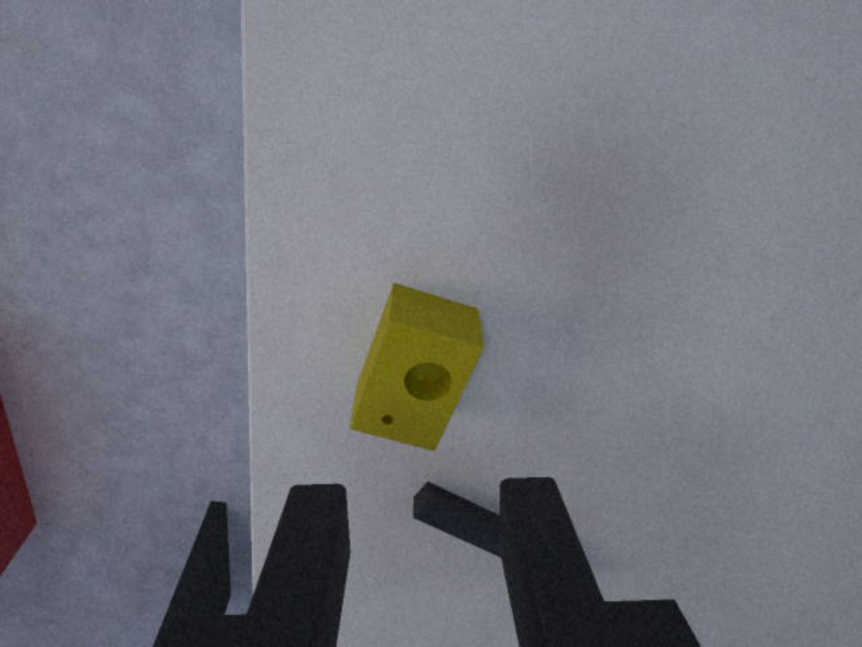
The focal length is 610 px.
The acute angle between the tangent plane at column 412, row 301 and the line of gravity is 0°.
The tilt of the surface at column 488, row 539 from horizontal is 1°.
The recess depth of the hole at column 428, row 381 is 16 mm.
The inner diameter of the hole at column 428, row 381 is 22 mm.
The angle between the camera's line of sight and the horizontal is 59°.
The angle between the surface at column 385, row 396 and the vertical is 90°.
